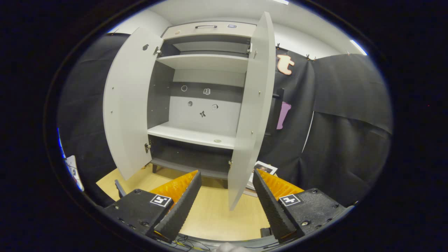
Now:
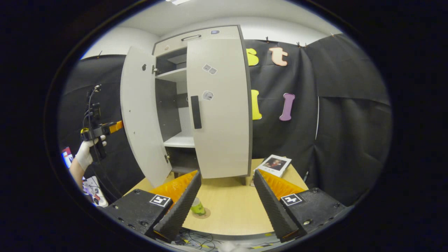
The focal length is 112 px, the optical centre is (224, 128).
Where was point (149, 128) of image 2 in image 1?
[135, 112]
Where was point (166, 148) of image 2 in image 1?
[148, 136]
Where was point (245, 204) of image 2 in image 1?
[224, 208]
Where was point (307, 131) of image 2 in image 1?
[295, 142]
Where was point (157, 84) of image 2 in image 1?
[156, 66]
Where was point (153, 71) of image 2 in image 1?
[156, 52]
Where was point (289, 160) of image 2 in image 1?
[275, 169]
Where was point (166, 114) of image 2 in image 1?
[156, 99]
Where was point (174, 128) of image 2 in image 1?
[161, 116]
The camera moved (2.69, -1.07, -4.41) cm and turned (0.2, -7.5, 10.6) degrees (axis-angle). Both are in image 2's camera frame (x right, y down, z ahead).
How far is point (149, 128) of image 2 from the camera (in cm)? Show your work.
In image 1: (135, 112)
Lens distortion: too large to triangulate
Estimated depth ≈ 46.6 cm
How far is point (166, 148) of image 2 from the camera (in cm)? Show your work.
In image 1: (148, 136)
Lens distortion: too large to triangulate
Estimated depth ≈ 61.0 cm
